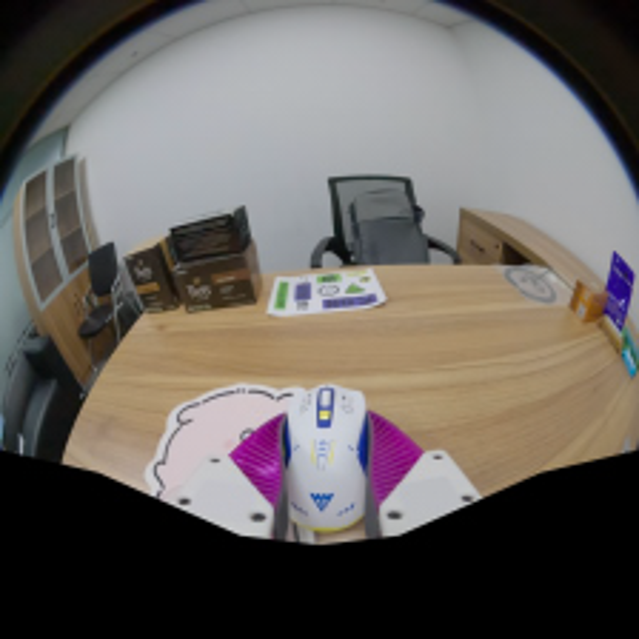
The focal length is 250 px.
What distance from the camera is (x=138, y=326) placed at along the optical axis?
43.1 centimetres

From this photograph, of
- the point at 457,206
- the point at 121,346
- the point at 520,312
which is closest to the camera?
the point at 520,312

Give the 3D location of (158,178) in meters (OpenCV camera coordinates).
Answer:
(-1.183, -1.029, 1.304)

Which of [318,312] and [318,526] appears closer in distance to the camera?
[318,526]

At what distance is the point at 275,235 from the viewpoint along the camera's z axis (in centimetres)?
160.1

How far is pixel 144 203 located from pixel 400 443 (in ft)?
6.994

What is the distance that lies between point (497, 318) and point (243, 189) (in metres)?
1.579

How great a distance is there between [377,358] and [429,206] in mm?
1535

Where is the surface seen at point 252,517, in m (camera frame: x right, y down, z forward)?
(-0.022, 0.064, 0.058)

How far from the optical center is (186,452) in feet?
0.691

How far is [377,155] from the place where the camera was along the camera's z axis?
1279mm

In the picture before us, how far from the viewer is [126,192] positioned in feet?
4.333

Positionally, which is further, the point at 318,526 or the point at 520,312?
the point at 520,312

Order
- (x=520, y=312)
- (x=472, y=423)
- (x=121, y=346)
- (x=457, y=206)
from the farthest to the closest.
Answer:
(x=457, y=206)
(x=121, y=346)
(x=520, y=312)
(x=472, y=423)

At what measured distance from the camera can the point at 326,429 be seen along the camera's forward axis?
0.121 metres

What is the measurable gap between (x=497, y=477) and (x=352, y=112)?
1.712 meters

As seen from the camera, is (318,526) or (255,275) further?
(255,275)

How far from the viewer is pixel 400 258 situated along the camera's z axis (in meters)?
0.989

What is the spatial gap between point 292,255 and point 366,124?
3.394 ft

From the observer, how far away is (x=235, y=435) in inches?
9.17

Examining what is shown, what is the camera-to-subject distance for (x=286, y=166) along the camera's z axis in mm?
1340

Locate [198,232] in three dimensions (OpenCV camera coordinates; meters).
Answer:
(-0.208, -0.148, 0.372)

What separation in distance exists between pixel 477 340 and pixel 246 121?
1677 millimetres
